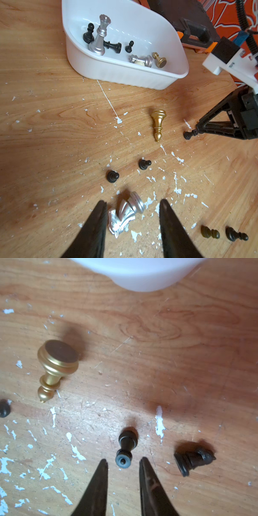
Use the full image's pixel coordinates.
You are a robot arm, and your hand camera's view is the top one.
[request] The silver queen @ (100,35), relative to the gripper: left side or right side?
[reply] left
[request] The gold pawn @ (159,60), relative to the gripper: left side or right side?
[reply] right
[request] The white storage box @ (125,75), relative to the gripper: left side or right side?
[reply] left
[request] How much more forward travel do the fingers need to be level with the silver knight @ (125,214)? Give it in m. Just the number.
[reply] 0.06
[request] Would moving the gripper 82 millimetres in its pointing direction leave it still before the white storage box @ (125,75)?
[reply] Yes.
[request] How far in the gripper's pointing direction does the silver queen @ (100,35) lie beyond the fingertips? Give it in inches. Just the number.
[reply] 9
